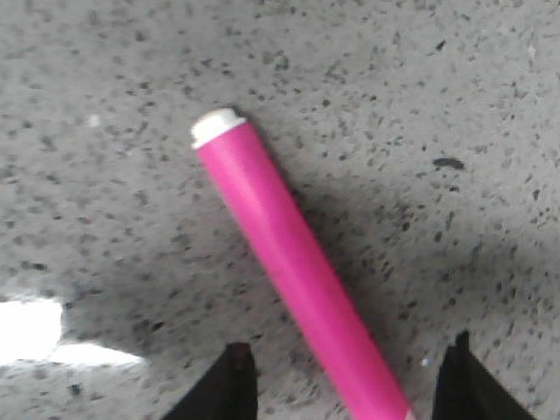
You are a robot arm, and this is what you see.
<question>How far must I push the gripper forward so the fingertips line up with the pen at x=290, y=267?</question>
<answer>4.5 cm.</answer>
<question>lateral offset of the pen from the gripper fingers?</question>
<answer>Left by 1.5 cm.</answer>
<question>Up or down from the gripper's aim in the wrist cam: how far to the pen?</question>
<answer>Up by 0.5 cm.</answer>
